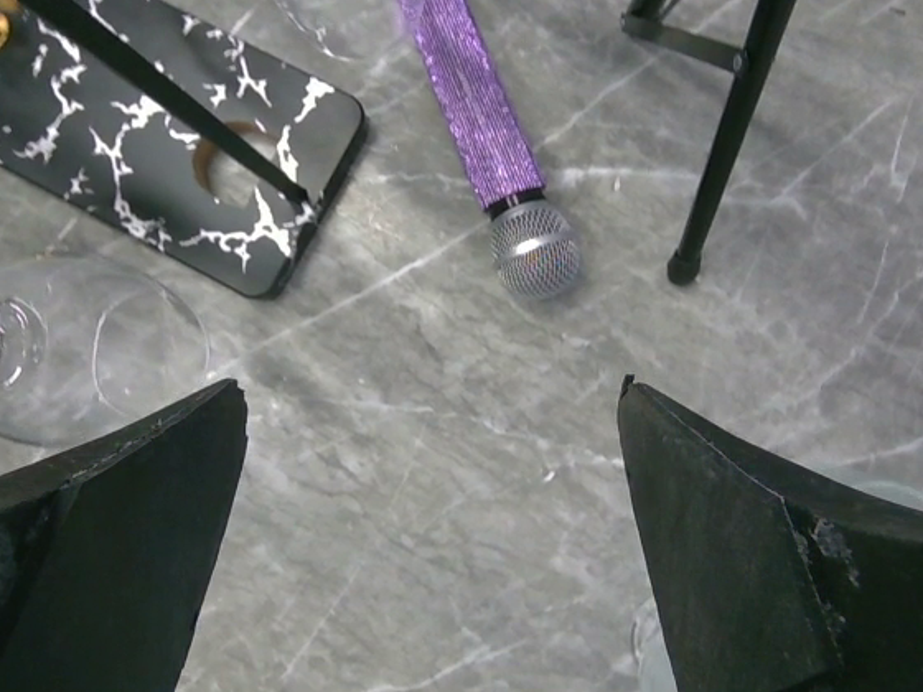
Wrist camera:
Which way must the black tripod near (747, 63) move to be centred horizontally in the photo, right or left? left
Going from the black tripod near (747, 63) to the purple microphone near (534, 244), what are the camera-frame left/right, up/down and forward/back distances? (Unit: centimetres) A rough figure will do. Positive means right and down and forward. (-7, 6, 10)
